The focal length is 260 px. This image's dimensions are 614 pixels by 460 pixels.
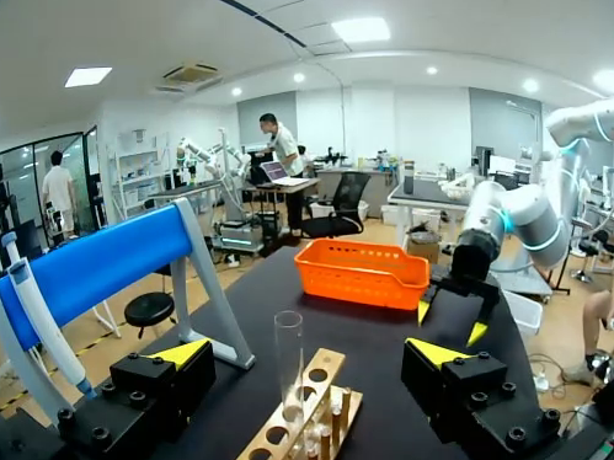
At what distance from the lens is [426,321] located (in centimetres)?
45.9

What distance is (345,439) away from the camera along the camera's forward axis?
0.245m

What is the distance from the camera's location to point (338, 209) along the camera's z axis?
245.5 centimetres

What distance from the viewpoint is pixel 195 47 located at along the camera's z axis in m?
2.459

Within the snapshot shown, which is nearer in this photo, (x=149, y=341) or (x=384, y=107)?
(x=149, y=341)

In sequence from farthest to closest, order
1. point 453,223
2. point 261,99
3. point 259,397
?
point 261,99
point 453,223
point 259,397

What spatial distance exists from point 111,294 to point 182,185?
5.225 meters

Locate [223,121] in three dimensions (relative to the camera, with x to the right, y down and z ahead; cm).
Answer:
(-204.5, -271.5, 583.2)

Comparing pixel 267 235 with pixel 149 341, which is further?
pixel 267 235

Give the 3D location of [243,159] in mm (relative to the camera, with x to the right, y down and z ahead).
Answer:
(-814, -914, 3201)

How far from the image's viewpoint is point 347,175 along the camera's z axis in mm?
2477

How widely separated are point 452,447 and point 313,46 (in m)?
3.952

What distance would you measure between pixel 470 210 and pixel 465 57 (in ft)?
11.895

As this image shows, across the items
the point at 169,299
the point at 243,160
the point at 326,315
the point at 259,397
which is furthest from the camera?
the point at 243,160

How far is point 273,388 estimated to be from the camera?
13.25 inches

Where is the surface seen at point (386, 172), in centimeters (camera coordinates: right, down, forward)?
(118.3, -86.0, 370.0)

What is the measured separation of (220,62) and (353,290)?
3973 millimetres

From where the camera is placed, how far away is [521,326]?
3.273ft

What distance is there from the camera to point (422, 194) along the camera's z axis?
1.775 metres

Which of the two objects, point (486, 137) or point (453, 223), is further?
point (486, 137)

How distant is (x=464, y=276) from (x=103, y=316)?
2514mm

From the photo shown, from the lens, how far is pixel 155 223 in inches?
11.25

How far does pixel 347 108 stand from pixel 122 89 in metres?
4.341
